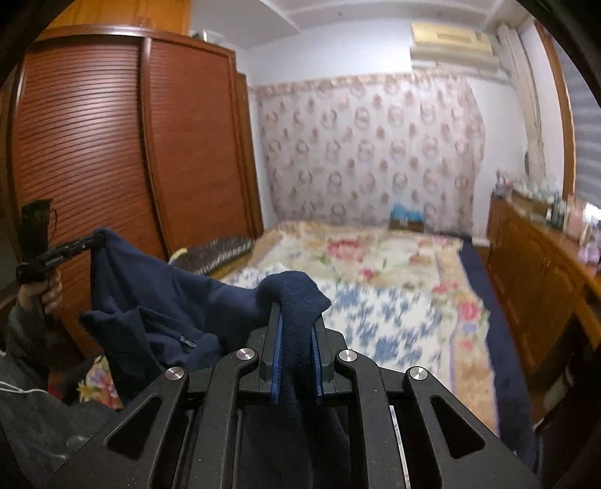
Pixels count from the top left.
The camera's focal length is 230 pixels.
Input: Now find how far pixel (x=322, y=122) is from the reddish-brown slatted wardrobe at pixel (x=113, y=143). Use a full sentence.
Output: Pixel (x=322, y=122) lies at a distance from the reddish-brown slatted wardrobe at pixel (x=113, y=143) of about 1845 millimeters.
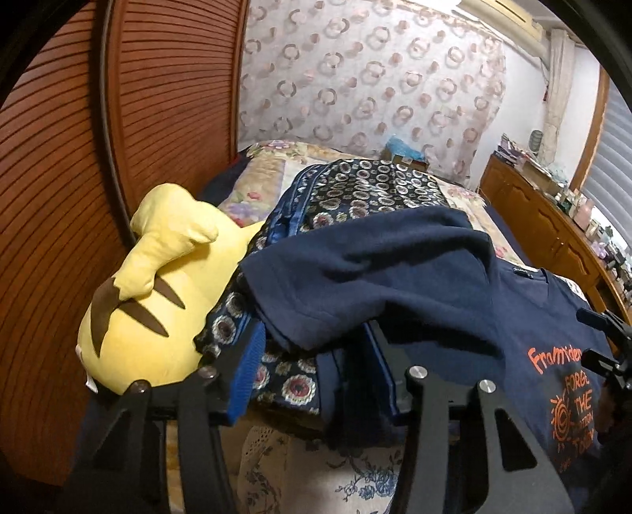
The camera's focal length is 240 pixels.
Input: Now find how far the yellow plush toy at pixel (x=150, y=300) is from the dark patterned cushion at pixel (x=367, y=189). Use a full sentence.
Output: The yellow plush toy at pixel (x=150, y=300) lies at a distance from the dark patterned cushion at pixel (x=367, y=189) of about 297 millimeters.
